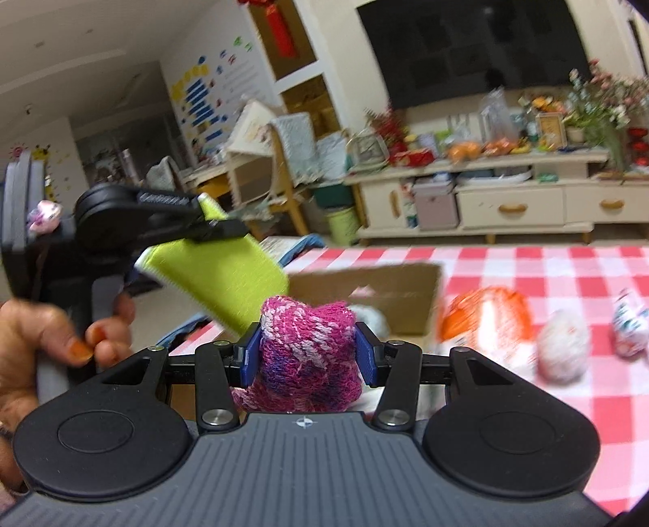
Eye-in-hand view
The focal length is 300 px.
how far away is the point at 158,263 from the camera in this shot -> 18.5 cm
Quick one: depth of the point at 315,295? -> 34.4 cm
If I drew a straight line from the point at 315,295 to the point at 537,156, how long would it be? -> 118.4 cm
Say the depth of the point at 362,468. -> 4.5 cm
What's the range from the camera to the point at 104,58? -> 196.7 cm
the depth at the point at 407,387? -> 6.7 cm
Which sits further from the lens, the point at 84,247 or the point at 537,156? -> the point at 537,156
